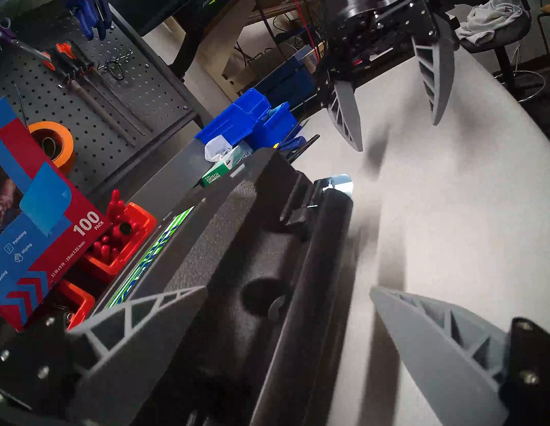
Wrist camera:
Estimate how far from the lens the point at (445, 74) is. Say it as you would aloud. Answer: Sixteen centimetres.
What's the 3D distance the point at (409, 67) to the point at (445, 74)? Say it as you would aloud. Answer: Thirty-nine centimetres.
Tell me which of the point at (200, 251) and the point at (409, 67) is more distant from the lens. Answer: The point at (409, 67).
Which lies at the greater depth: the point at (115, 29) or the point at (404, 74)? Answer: The point at (115, 29).
